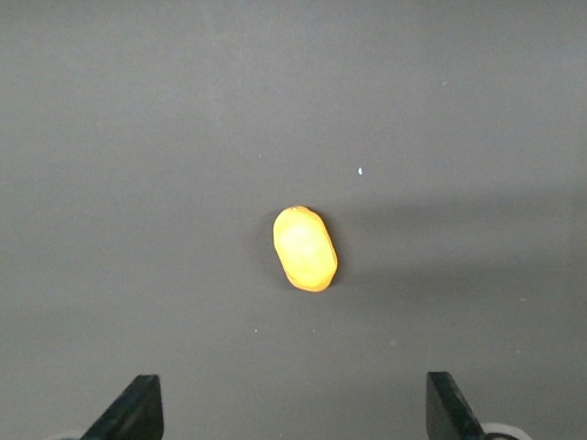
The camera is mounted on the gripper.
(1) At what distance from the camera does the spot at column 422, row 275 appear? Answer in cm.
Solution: Depth: 50.4 centimeters.
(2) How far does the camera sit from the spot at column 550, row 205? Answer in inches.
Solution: Its depth is about 18.7 inches.
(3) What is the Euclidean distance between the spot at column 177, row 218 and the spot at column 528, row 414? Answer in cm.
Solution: About 48.2 centimeters.
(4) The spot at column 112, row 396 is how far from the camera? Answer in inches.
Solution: 22.5 inches.
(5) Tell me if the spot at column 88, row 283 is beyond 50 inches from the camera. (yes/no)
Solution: no
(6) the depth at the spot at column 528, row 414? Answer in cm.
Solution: Close to 53.2 centimeters.
